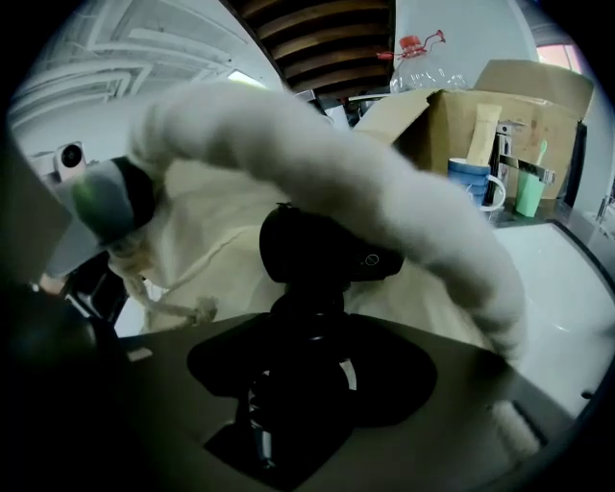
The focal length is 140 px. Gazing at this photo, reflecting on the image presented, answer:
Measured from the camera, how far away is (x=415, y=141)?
29.4 cm

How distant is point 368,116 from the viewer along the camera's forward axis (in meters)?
0.391

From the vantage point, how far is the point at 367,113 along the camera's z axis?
1.420 ft

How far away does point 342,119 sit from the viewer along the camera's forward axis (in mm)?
836

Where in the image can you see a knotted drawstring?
(197,310)

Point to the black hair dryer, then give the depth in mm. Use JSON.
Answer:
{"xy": [316, 255], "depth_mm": 97}

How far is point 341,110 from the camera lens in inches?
31.79
